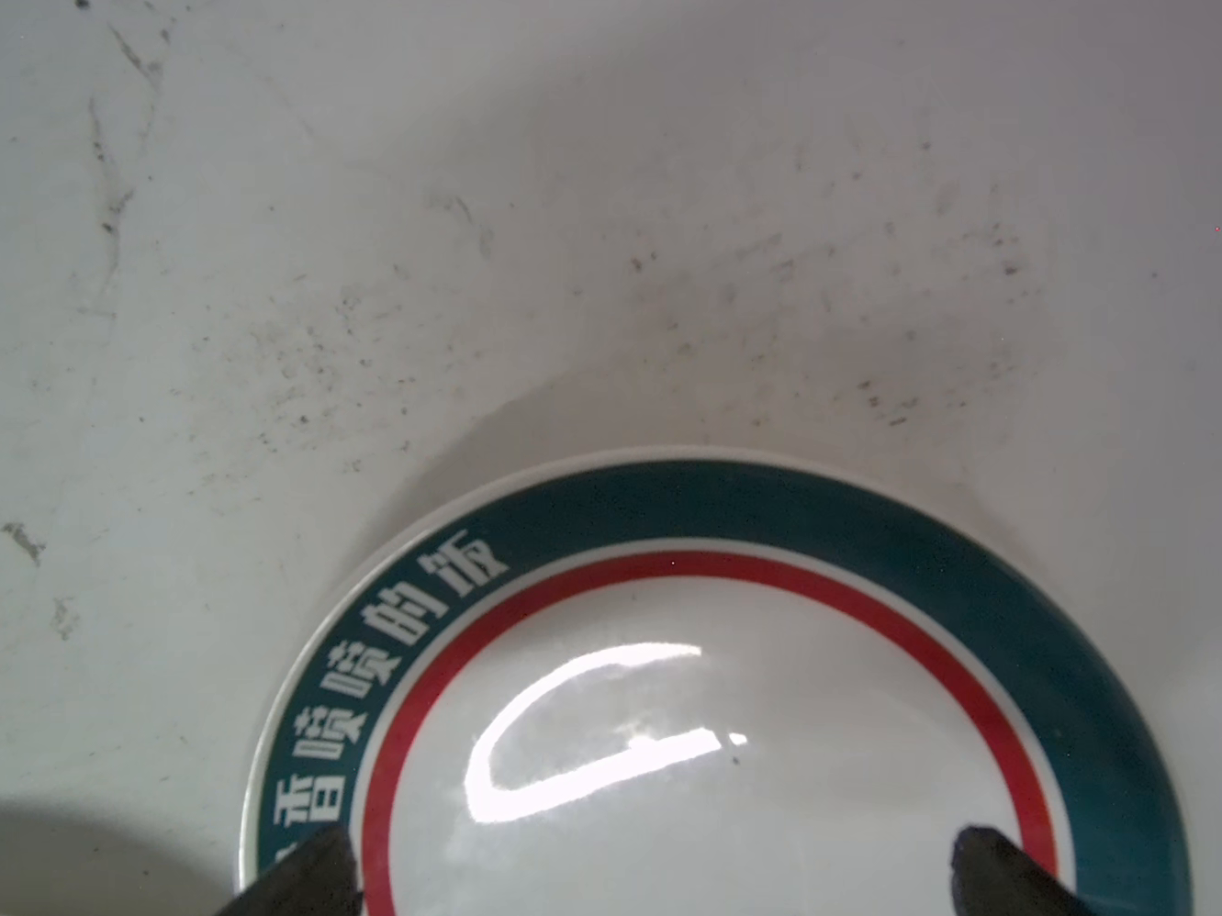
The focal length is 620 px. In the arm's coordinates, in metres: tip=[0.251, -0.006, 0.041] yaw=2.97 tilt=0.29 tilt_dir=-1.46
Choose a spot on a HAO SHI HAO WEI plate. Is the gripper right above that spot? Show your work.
HAO SHI HAO WEI plate: pixel (658, 714)
Spot straight below the gripper: (660, 726)
Gap right in the image ≈ -0.001 m
Gap up in the image ≈ 0.003 m
Image right, in the arm's axes = (cos(yaw), sin(yaw)) = (cos(2.97), sin(2.97)) = (-0.985, 0.171)
Image up, in the arm's axes = (-sin(yaw), cos(yaw)) = (-0.171, -0.985)
Move = gap right * image right + gap up * image up = -0.001 * (-0.985, 0.171) + 0.003 * (-0.171, -0.985) = (0.000, -0.003) m
Goal = tip + move = (0.251, -0.006) + (0.000, -0.003) = (0.251, -0.009) m
Distance to move = sqrt(0.000^2 + (-0.003)^2) = 0.003 m
Lined up (within 0.02 m)? 0.003 < 0.02, so yes
